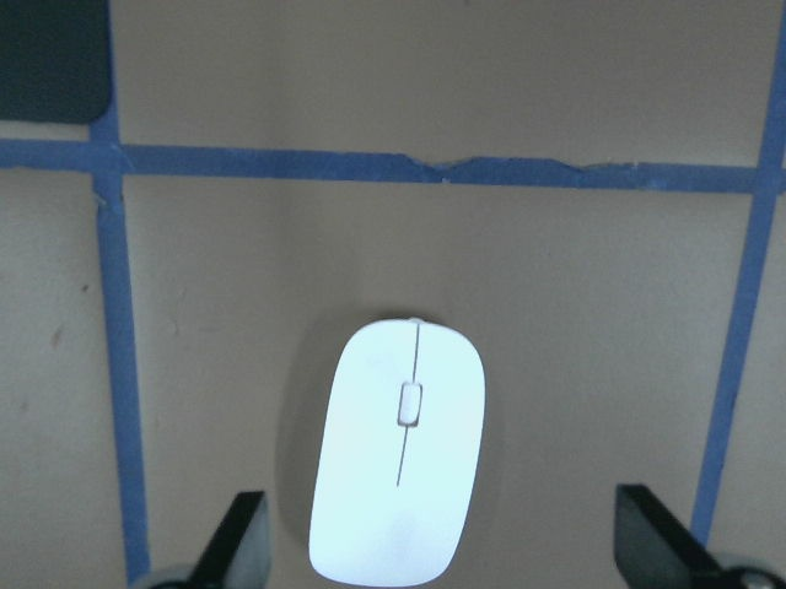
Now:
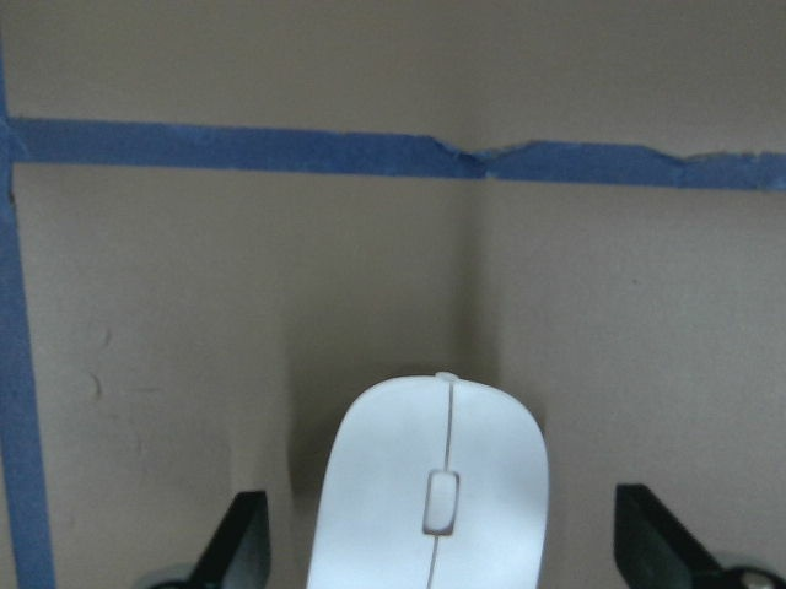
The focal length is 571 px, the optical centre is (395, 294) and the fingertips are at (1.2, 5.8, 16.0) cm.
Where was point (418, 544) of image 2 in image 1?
[394, 432]
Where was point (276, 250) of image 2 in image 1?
[298, 234]
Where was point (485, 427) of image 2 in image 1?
[442, 354]
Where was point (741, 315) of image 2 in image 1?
[628, 280]
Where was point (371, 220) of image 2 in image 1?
[363, 212]
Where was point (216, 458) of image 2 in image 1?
[256, 377]
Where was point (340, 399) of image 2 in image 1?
[342, 335]
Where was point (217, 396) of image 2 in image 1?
[258, 334]
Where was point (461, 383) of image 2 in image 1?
[425, 324]
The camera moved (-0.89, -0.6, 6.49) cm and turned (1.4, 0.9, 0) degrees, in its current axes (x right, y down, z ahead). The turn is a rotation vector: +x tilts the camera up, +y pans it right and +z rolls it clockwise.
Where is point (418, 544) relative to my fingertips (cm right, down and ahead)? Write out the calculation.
Match in image 1: (394, 432)
Lens distortion: small
With the camera's turn undone = (394, 432) rotated by (-1.4, -0.9, 0) degrees = (385, 447)
Disparity in y = 447 - 544 = -97 px
Pixels from centre = 447 - 294 = 153 px
Depth = (focal length · move down - pixels from centre · move ahead) / disparity = (571 · (-0.6) - 153 · 6.49) / (-97) = (-342.6 - 992.97) / (-97) = -1335.57 / (-97) = 13.8 cm
Right of the camera = (x - centre x) · depth / focal length = (418 - 395) · 13.8 / 571 = 0.6 cm
Down from the camera = (y - centre y) · depth / focal length = (544 - 294) · 13.8 / 571 = 6.0 cm
Offset = (right, down, depth) - fingertips = (0.6, 6.0, 13.8) - (1.2, 5.8, 16.0) = (-0.6, 0.2, -2.2) cm
Between the fingers? yes
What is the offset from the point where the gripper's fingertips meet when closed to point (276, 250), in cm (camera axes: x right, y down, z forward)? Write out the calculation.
Match in image 1: (298, 234)
Lens distortion: small, but the parallax is too slight for a reliable depth
Estimated depth ≈ 14.1 cm
Right of the camera = (x - centre x) · depth / focal length = (276 - 395) · 14.1 / 571 = -2.9 cm
Down from the camera = (y - centre y) · depth / focal length = (250 - 294) · 14.1 / 571 = -1.1 cm
Offset = (right, down, depth) - fingertips = (-2.9, -1.1, 14.1) - (1.2, 5.8, 16.0) = (-4.1, -6.9, -1.9) cm
Between the fingers? no
